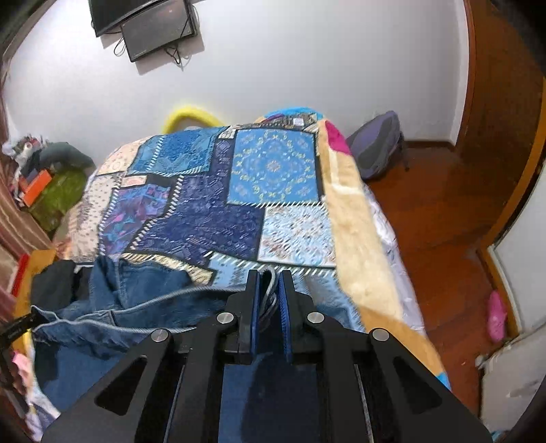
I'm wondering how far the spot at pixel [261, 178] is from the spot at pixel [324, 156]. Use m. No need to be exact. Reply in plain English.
It's about 0.18 metres.
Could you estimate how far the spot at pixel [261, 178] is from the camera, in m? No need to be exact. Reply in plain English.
Around 0.49 metres.
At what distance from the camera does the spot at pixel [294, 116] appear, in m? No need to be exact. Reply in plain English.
Depth: 0.54 metres.
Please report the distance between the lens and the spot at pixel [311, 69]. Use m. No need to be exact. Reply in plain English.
About 0.93 metres.
